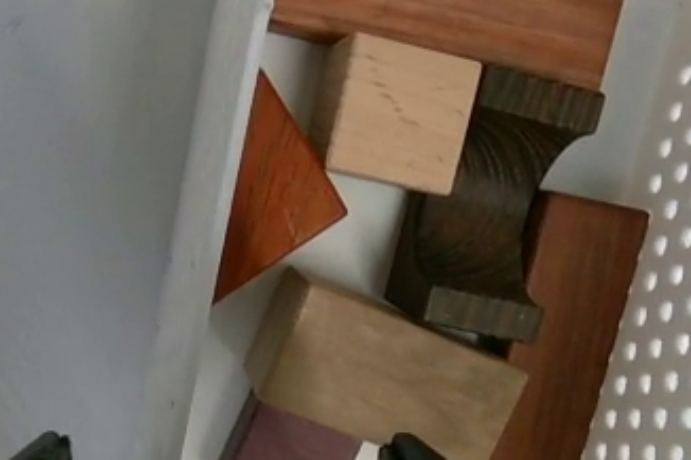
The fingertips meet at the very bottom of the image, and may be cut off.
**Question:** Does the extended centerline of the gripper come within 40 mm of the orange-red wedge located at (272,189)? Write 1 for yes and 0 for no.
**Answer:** 1

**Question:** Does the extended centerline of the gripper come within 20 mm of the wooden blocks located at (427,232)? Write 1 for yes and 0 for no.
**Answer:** 0

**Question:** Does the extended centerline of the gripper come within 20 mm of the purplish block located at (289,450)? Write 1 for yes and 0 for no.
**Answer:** 0

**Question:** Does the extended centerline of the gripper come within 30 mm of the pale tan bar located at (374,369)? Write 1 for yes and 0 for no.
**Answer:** 0

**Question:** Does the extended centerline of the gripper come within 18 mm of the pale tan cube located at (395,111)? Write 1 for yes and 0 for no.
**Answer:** 0

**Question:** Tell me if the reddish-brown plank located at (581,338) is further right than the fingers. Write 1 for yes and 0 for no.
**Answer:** 1

